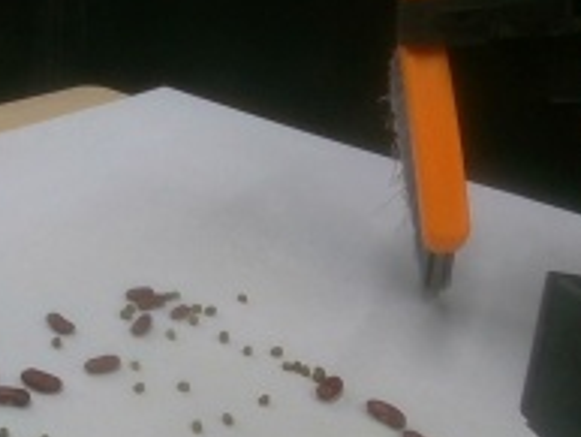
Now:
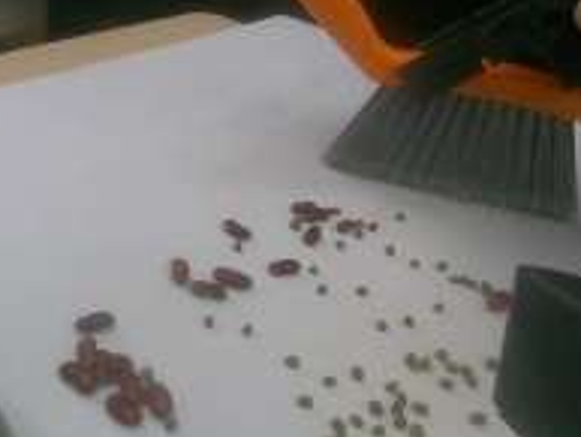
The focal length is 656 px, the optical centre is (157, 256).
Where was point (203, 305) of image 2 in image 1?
[1, 415]
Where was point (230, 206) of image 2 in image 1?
[63, 295]
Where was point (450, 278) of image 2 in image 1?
[282, 365]
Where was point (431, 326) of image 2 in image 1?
[251, 424]
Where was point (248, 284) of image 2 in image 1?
[57, 387]
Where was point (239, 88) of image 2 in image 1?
[102, 165]
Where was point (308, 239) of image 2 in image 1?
[137, 330]
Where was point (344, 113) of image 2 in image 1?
[207, 186]
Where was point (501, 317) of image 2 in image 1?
[329, 407]
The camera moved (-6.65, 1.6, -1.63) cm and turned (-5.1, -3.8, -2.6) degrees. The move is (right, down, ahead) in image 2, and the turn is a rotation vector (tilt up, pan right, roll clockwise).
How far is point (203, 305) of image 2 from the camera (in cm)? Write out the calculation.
In image 1: (1, 415)
Lens distortion: small
Corrected for the turn = (1, 415) rotated by (5.1, 3.8, 2.6) degrees = (43, 347)
Shift in x = 43 - 203 = -160 px
Pixels from centre = 43 - 157 = -114 px
Depth = (focal length * move right - pixels from centre * move ahead) / shift = (656 * (-6.65) - (-114) * (-1.63)) / (-160) = (-4362.4 - 185.82) / (-160) = -4548.22 / (-160) = 28.4 cm
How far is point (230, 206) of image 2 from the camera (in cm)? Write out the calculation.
In image 1: (63, 295)
Lens distortion: small
Corrected for the turn = (63, 295) rotated by (5.1, 3.8, 2.6) degrees = (107, 233)
Shift in x = 107 - 230 = -123 px
Pixels from centre = 107 - 157 = -50 px
Depth = (focal length * move right - pixels from centre * move ahead) / shift = (656 * (-6.65) - (-50) * (-1.63)) / (-123) = (-4362.4 - 81.5) / (-123) = -4443.9 / (-123) = 36.1 cm
